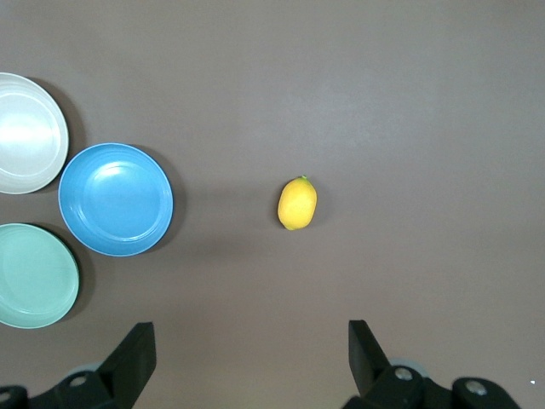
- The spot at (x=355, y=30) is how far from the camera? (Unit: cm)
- 54.2 centimetres
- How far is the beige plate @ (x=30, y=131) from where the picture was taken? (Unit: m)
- 0.570 metres
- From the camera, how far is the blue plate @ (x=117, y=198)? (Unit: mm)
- 584 millimetres
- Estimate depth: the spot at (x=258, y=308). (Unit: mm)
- 623 millimetres
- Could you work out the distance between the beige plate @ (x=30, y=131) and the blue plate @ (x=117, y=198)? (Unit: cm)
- 18.8 centimetres
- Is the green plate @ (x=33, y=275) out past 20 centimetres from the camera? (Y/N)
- Y
